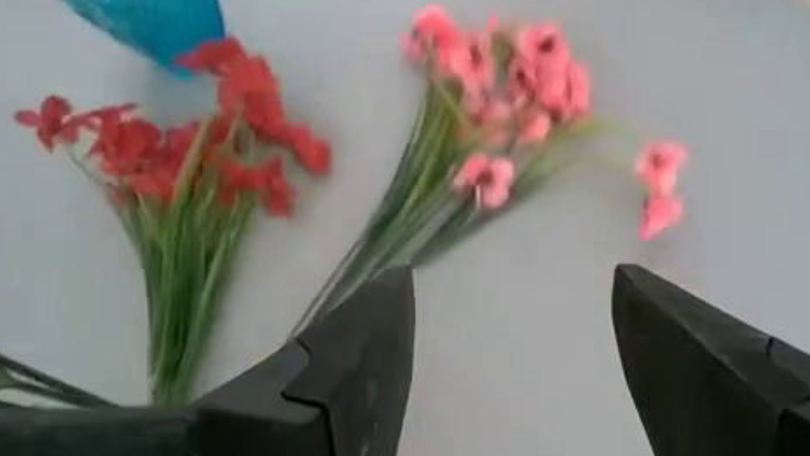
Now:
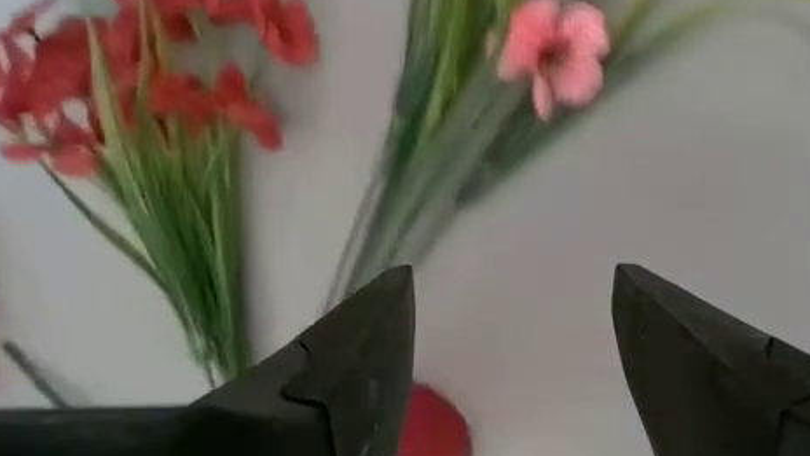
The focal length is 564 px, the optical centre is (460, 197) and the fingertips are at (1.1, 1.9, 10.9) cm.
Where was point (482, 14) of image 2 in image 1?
[449, 154]
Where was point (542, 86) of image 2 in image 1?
[479, 192]
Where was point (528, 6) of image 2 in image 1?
[474, 155]
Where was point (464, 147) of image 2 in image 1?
[425, 225]
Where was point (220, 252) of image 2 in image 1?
[209, 285]
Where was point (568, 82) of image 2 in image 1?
[491, 194]
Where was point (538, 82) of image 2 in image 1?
[478, 189]
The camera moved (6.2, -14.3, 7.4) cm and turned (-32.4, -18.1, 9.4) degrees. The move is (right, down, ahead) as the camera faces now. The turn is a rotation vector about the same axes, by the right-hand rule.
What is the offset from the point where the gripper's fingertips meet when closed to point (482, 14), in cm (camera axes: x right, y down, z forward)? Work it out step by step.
Match in image 1: (449, 154)
Lens distortion: small
Without the rotation = (449, 154) rotated by (32.4, 18.1, -9.4) degrees = (616, -253)
Parallax in y = -253 − 14 = -267 px
Pixels from centre = -253 − 197 = -450 px
Depth = (focal length × move down − pixels from centre × move ahead) ÷ parallax = (564 × (-14.3) − (-450) × 7.4) ÷ (-267) = (-8065.2 − (-3330)) ÷ (-267) = -4735.2 ÷ (-267) = 17.7 cm
Right of the camera = (x − centre x) × depth ÷ focal length = (482 − 460) × 17.7 ÷ 564 = 0.7 cm
Down from the camera = (y − centre y) × depth ÷ focal length = (14 − 197) × 17.7 ÷ 564 = -5.7 cm
From the fingertips = (right, down, depth) − fingertips = (0.7, -5.7, 17.7) − (1.1, 1.9, 10.9) = (-0.4, -7.6, 6.8) cm
Between the fingers? no
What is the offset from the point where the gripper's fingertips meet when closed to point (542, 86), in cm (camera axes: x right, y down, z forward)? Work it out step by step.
Match in image 1: (479, 192)
Lens distortion: small
Without the rotation = (479, 192) rotated by (32.4, 18.1, -9.4) degrees = (660, -206)
Parallax in y = -206 − 86 = -292 px
Pixels from centre = -206 − 197 = -403 px
Depth = (focal length × move down − pixels from centre × move ahead) ÷ parallax = (564 × (-14.3) − (-403) × 7.4) ÷ (-292) = (-8065.2 − (-2982.2)) ÷ (-292) = -5083 ÷ (-292) = 17.4 cm
Right of the camera = (x − centre x) × depth ÷ focal length = (542 − 460) × 17.4 ÷ 564 = 2.5 cm
Down from the camera = (y − centre y) × depth ÷ focal length = (86 − 197) × 17.4 ÷ 564 = -3.4 cm
From the fingertips = (right, down, depth) − fingertips = (2.5, -3.4, 17.4) − (1.1, 1.9, 10.9) = (1.4, -5.3, 6.5) cm
Between the fingers? no
